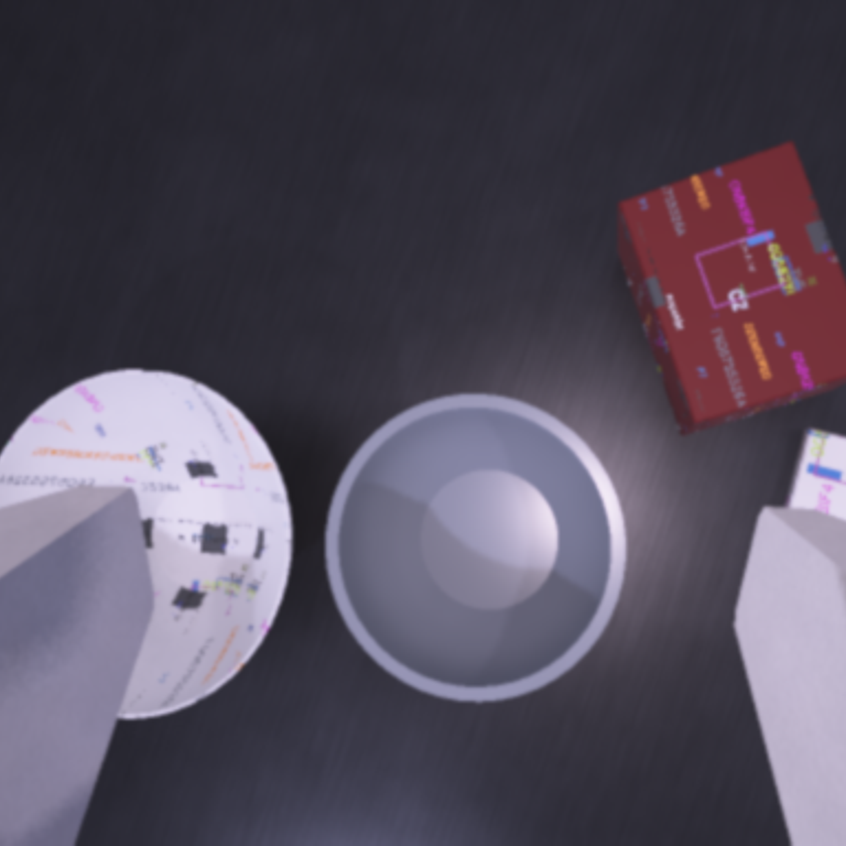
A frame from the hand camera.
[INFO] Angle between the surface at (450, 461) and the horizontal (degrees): 40
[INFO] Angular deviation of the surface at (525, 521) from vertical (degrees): 90
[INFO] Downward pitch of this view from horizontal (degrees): 76
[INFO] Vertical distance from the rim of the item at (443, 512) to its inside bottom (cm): 4.2
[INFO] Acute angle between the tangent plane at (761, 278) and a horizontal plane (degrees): 0
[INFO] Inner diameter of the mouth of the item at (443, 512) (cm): 10.1
